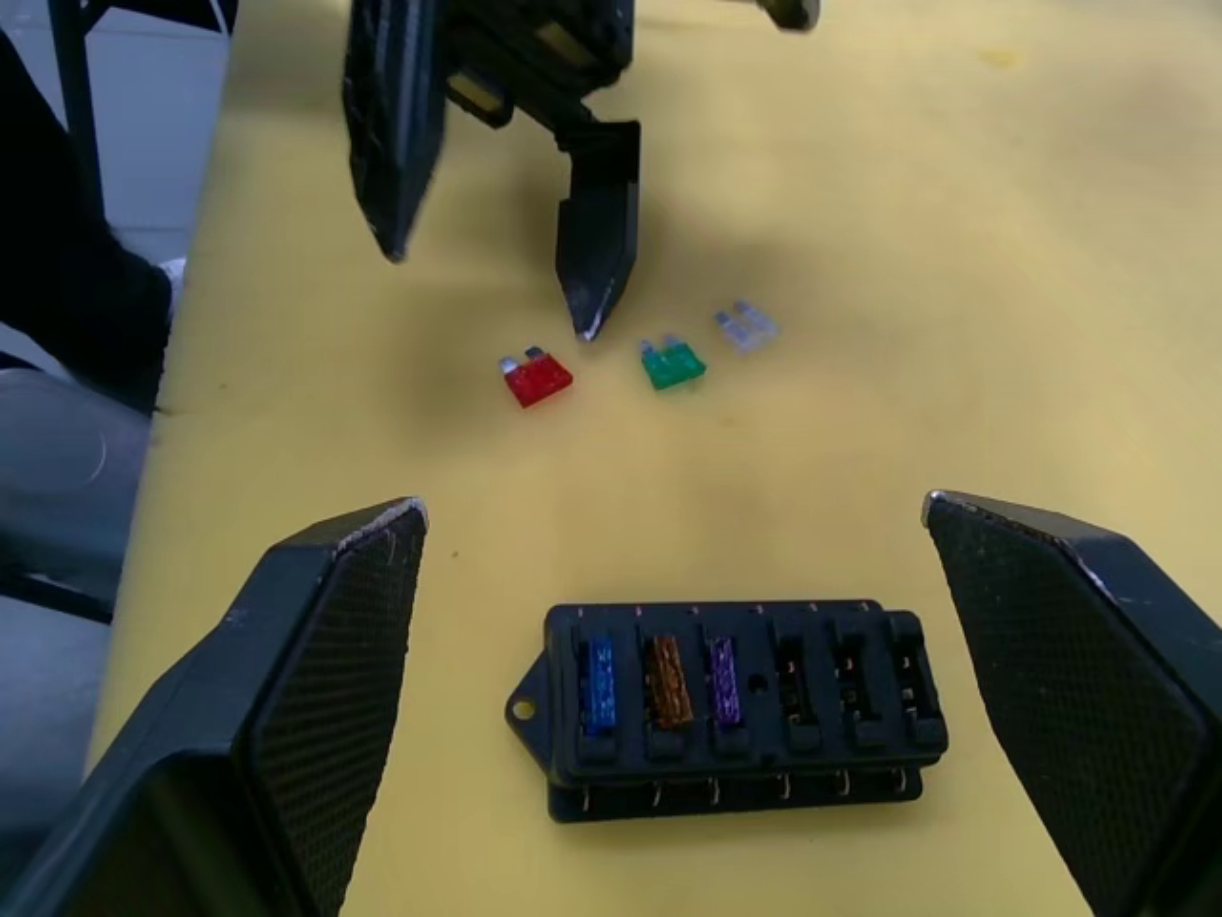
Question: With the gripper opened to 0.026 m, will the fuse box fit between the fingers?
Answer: nope

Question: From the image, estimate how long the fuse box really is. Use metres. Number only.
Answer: 0.102

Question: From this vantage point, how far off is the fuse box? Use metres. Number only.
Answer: 0.166

